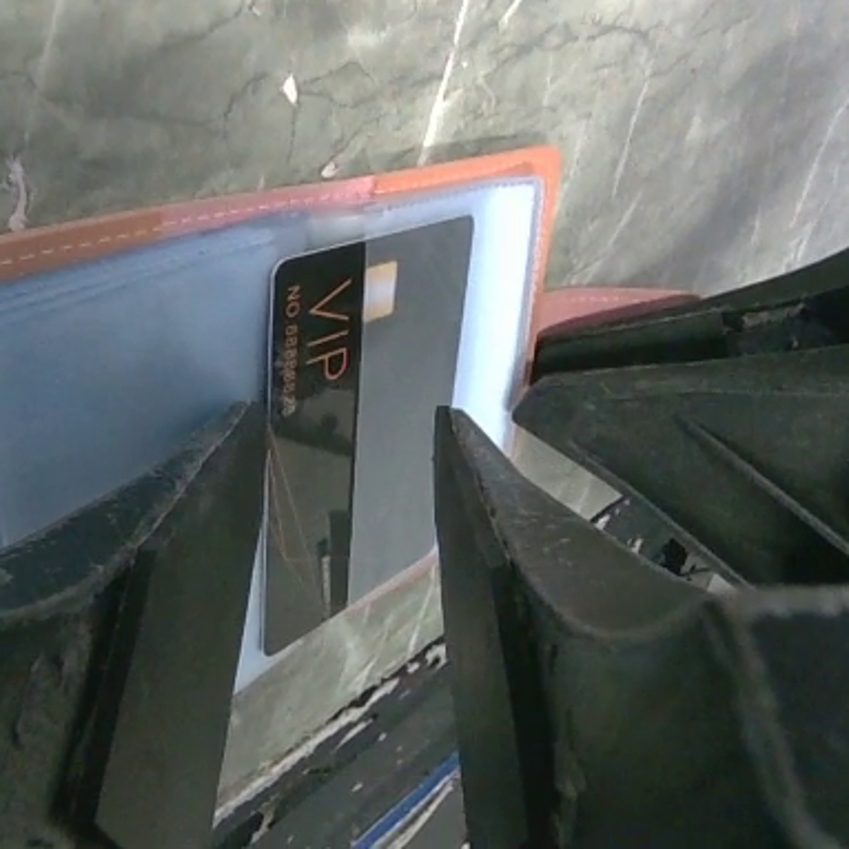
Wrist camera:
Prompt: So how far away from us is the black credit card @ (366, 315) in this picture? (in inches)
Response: It's about 6.6 inches away.

